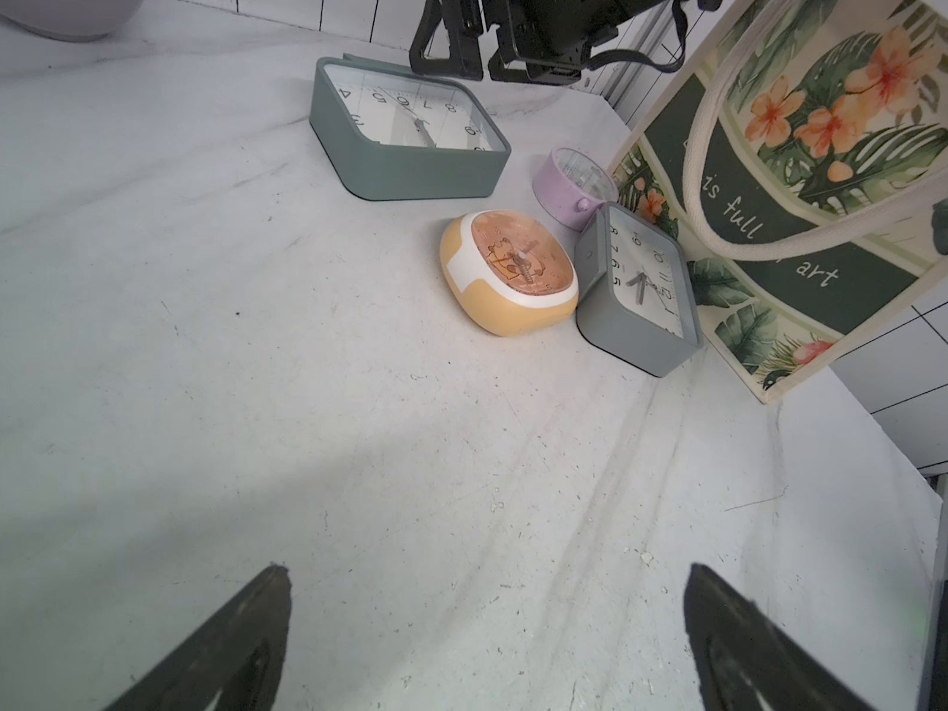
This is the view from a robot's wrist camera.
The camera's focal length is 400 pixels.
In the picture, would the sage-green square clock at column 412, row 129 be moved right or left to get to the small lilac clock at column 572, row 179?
right
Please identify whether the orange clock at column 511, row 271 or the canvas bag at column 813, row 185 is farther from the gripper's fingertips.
canvas bag
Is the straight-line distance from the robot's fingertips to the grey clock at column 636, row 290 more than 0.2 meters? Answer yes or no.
Yes
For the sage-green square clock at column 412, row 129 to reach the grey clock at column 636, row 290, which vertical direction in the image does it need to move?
down
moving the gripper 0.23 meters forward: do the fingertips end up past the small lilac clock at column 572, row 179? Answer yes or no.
No
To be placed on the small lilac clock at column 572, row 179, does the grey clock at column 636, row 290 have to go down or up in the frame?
up
